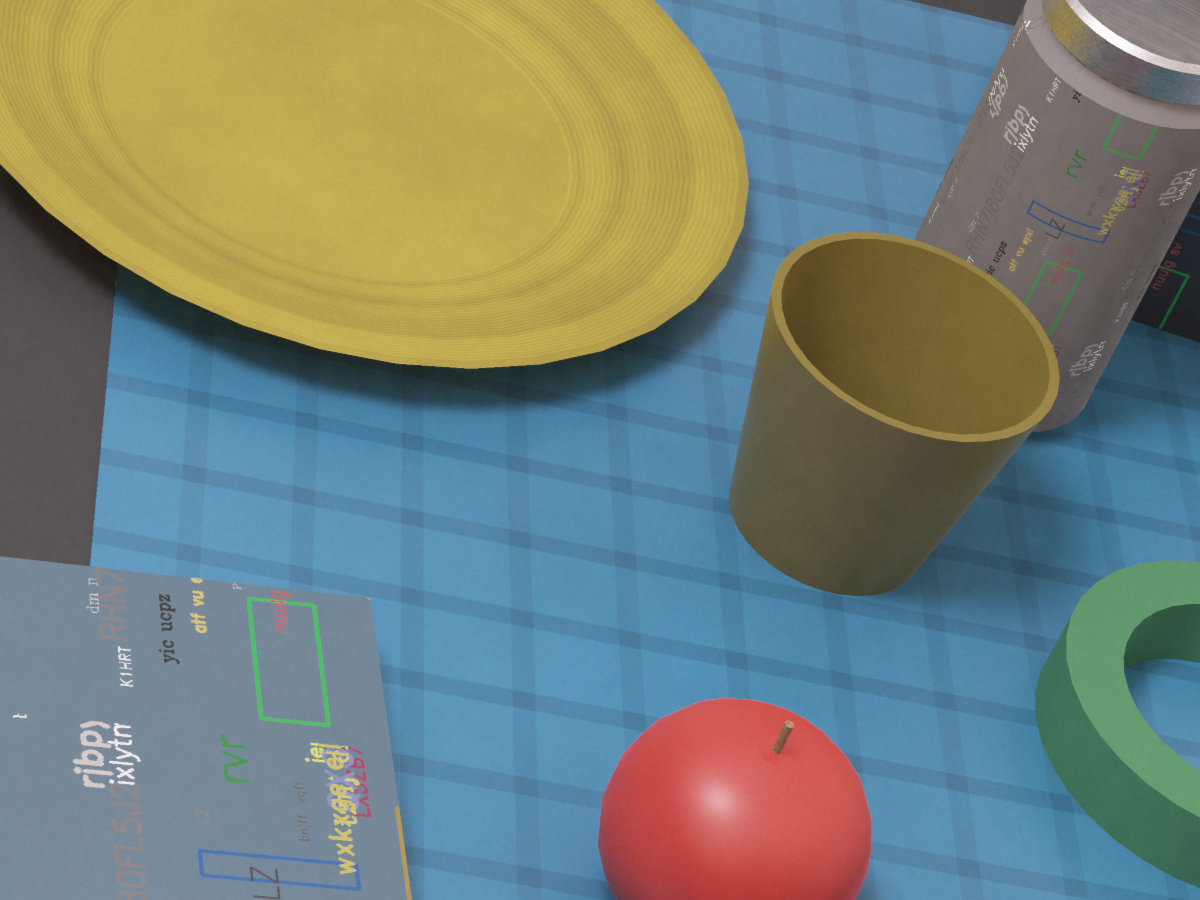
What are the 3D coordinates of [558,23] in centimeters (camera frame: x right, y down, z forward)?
(-1.4, -14.1, 126.2)

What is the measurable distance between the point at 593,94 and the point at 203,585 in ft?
0.99

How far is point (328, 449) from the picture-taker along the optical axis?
1093 millimetres

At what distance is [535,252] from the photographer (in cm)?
118.0

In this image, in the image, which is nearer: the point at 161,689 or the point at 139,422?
the point at 161,689

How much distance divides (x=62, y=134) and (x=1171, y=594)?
357mm

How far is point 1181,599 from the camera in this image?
1123mm

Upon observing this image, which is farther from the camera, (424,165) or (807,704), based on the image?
(424,165)

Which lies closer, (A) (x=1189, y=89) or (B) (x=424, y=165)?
(A) (x=1189, y=89)

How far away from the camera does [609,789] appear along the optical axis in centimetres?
97.8

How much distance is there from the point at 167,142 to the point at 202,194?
2.4 cm

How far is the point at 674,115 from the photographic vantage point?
123.7 cm

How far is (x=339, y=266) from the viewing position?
1.15 meters

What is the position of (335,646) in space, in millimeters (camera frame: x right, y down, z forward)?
(-70, 52, 1003)

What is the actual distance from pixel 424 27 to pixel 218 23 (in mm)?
72

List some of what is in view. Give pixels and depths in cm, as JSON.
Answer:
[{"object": "cup", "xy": [903, 361], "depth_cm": 113.7}]

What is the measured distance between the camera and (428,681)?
1.04 metres

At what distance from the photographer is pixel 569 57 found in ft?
4.11
